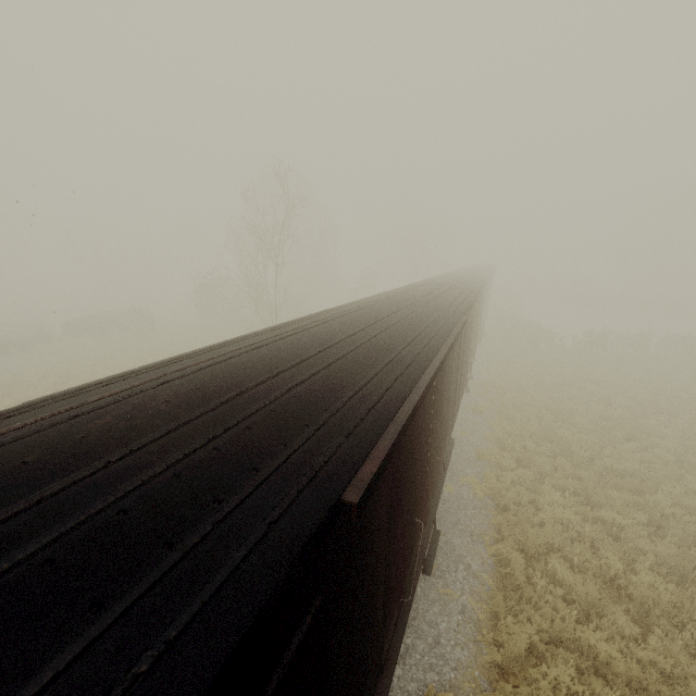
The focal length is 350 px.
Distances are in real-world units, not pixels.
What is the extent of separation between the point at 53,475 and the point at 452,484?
9903 mm

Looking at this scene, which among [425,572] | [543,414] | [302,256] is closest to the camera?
[425,572]

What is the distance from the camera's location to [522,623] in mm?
6586

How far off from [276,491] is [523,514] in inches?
358

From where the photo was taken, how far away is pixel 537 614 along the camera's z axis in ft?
22.4

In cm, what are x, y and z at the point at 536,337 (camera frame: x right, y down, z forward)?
(1400, -77, 2583)

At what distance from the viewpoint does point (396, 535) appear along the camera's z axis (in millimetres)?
4156

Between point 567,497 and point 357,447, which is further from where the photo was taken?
point 567,497

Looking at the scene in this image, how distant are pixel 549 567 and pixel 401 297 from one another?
7.33 m

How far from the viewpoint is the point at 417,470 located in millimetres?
5023

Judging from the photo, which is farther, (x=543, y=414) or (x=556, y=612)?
(x=543, y=414)

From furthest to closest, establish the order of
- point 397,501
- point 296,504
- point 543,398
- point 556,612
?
point 543,398 → point 556,612 → point 397,501 → point 296,504

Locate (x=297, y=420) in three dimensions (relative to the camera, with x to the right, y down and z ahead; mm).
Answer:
(-425, 608, 2928)

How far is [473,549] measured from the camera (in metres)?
7.95

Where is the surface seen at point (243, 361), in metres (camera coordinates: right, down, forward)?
(-1.24, 0.16, 4.12)

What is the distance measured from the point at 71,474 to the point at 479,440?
12.5 m

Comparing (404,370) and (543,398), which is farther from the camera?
(543,398)

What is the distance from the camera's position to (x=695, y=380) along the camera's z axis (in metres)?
19.1

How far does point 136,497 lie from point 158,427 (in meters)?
0.72

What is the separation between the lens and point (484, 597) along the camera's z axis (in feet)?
22.7
